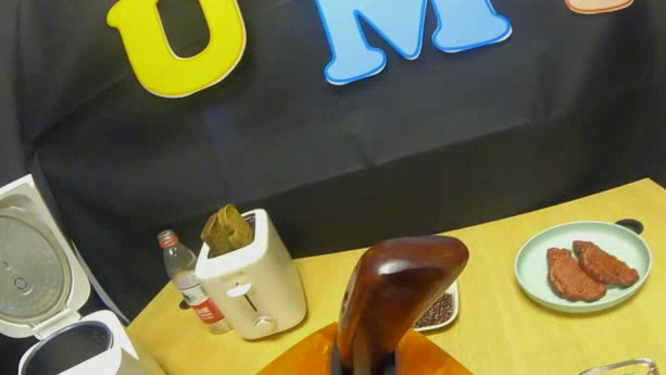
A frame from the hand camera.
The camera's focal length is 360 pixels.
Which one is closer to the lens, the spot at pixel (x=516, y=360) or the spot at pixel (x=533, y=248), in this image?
the spot at pixel (x=516, y=360)

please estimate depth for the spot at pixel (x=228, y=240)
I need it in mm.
535mm

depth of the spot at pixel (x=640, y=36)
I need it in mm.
412mm

